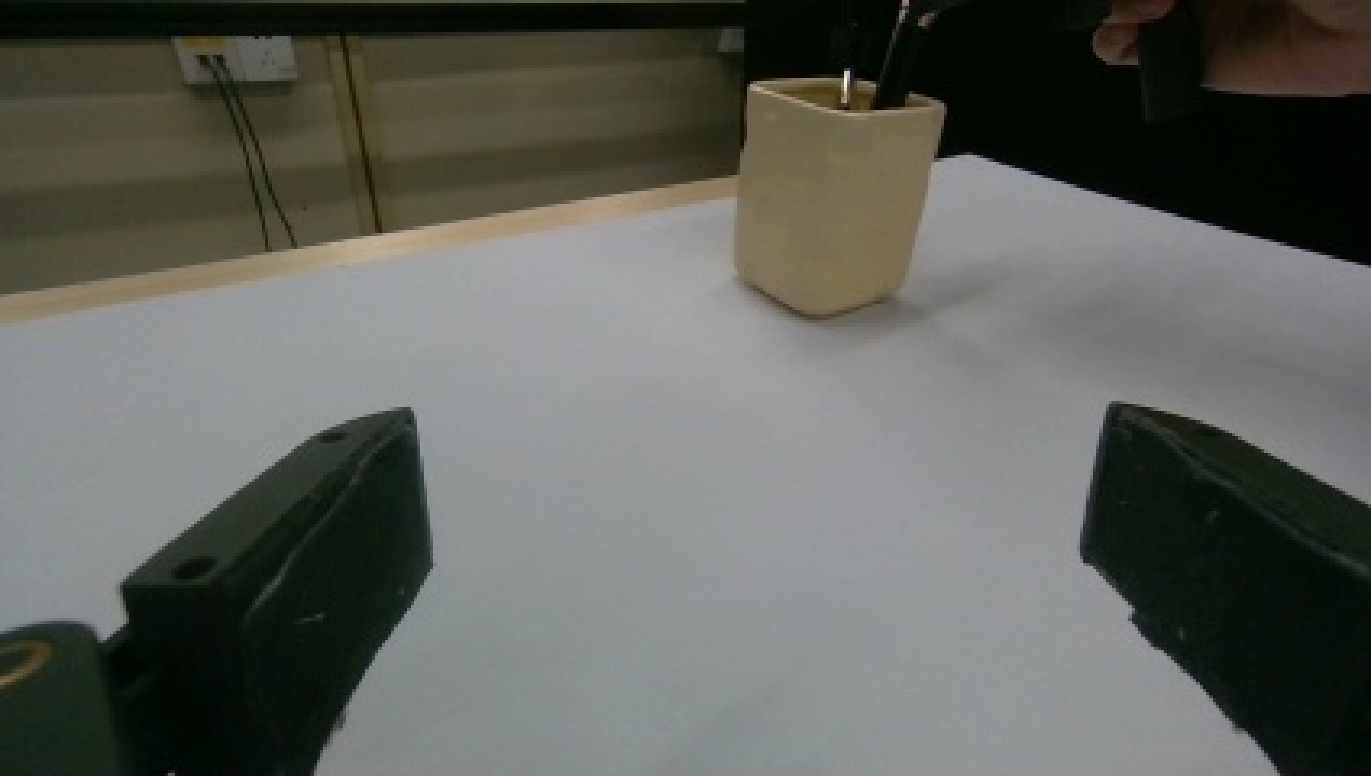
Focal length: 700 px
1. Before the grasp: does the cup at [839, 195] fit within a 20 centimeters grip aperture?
Yep.
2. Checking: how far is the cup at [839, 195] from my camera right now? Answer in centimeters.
33.8 centimeters.
